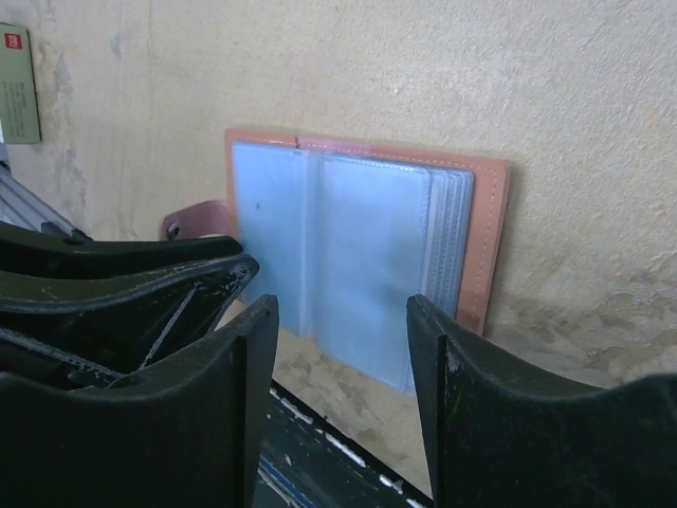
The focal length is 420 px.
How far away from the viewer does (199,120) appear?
251 millimetres

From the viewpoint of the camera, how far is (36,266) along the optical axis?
6.96 inches

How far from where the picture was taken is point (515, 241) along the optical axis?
14.7cm

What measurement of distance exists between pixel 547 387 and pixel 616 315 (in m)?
0.083

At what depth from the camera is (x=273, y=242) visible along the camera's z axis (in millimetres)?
217

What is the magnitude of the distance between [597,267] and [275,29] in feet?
0.565

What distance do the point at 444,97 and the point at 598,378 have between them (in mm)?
112

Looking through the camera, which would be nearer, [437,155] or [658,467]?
[658,467]

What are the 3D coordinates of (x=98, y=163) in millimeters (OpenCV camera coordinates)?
(-216, -84, 360)

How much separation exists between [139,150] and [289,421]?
224 mm

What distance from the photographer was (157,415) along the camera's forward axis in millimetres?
54

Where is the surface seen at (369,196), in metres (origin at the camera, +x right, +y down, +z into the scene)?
(0.010, -0.025, 0.167)

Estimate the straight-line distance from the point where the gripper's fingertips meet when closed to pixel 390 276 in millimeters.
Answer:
30

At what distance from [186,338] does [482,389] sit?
17.5cm

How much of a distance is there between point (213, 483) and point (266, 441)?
21.8 cm

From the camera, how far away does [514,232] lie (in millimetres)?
147

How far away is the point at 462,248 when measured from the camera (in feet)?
0.502

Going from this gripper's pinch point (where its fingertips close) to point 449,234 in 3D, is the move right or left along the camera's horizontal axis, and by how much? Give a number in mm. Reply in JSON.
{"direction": "right", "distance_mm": 39}

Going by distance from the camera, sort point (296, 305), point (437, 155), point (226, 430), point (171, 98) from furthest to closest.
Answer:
point (171, 98) → point (296, 305) → point (437, 155) → point (226, 430)

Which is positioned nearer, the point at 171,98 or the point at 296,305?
the point at 296,305

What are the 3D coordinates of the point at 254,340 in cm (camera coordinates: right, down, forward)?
(-2.4, 2.1, 10.9)

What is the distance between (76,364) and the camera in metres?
0.167

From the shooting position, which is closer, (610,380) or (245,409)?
(245,409)

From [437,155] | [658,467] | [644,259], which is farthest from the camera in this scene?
[437,155]

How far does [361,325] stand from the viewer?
0.187 meters

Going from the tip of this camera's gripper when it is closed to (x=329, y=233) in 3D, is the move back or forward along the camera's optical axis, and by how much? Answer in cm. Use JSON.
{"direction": "forward", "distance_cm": 3.8}

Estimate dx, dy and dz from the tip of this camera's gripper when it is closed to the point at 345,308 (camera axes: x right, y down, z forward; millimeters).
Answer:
(1, 7, 41)
